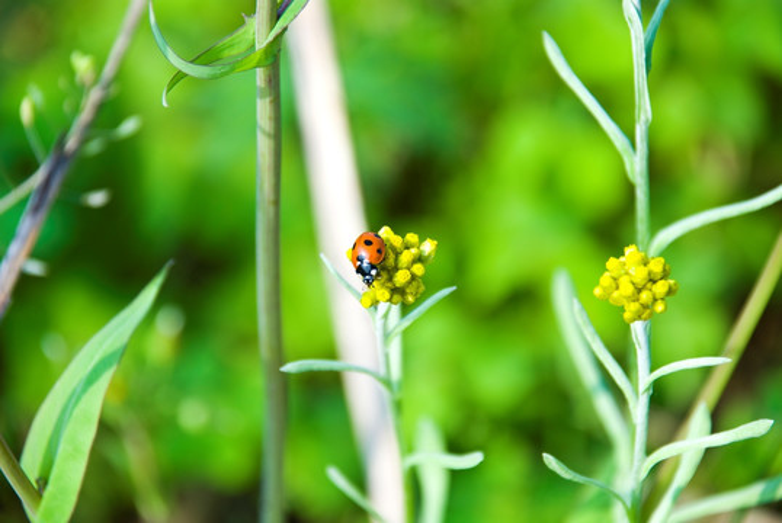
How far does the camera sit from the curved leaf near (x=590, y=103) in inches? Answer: Approximately 6.6 in
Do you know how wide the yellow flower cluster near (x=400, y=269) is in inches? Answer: Approximately 0.4 in
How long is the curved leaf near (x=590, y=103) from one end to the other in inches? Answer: Approximately 0.9 in
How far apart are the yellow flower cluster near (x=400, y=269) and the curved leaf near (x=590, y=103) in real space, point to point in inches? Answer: Approximately 1.3 in
